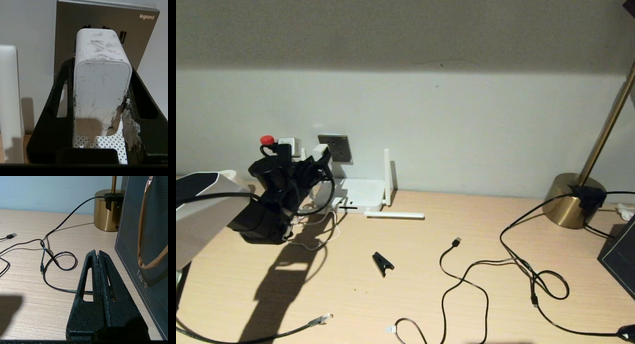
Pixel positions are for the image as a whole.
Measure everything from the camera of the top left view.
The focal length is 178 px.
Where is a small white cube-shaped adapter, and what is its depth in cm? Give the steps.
Location: (101, 80)
Opposite edges: (73, 87), (127, 89)
Size in pixels = √((127 - 73)² + (89 - 87)²) = 54 px
Physical size ≈ 3.0 cm
Depth = focal length · physical size / size in pixels = 178 · 3.0 / 54 = 9.9 cm
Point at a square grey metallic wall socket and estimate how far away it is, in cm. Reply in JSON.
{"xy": [106, 18], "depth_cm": 14.7}
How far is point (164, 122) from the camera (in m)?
0.076
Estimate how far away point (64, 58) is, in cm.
16.8
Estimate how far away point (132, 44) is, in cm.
16.4
